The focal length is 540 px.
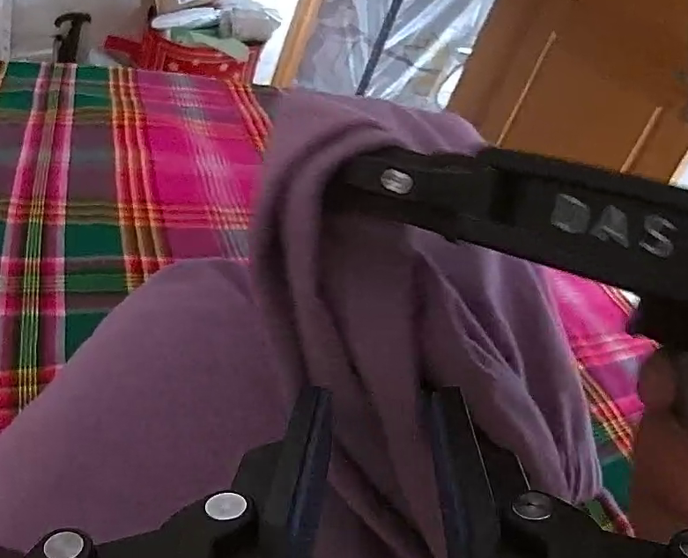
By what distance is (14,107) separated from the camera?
39.4 centimetres

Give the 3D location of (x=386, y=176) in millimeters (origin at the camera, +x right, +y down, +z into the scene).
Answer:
(9, -23, 121)

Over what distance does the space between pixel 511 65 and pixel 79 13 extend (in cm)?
141.3

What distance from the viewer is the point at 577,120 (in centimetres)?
148.8

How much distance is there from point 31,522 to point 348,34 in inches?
74.57

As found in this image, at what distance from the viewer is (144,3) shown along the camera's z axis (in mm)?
1162

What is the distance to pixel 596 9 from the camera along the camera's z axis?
4.554 feet

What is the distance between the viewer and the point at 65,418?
172mm

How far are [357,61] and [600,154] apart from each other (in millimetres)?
941

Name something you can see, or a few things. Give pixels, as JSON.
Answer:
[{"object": "red bag", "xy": [192, 62]}, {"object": "purple fleece garment", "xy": [179, 361]}]

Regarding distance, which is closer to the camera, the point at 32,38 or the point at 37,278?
the point at 37,278

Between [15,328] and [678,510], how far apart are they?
28.4 cm

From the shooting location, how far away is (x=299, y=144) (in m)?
0.14

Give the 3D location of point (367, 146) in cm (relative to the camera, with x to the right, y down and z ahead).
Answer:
(0.6, -3.2, 12.9)

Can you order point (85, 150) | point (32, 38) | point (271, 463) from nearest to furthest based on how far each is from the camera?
point (271, 463) < point (85, 150) < point (32, 38)

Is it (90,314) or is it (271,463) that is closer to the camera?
(271,463)

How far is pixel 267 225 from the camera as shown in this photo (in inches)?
5.73

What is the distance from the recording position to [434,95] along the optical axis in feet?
6.91
